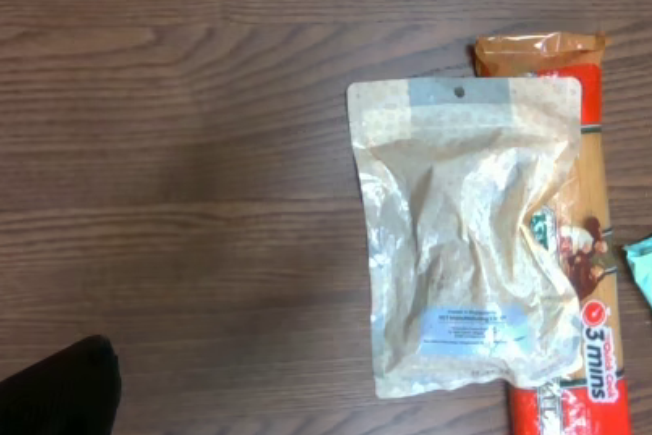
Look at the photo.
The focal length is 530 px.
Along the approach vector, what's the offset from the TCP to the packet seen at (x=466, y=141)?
26.0 centimetres
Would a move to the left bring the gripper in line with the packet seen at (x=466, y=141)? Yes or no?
No
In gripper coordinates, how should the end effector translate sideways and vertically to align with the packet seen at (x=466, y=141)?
Right 5.3 centimetres, down 6.0 centimetres
